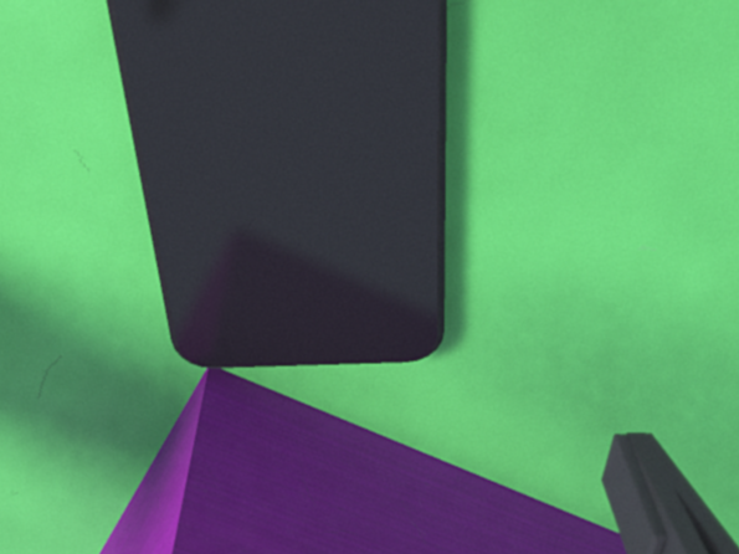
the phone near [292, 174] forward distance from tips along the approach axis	9.2 cm.
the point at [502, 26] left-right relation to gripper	Right.
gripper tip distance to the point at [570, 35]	11.6 cm.
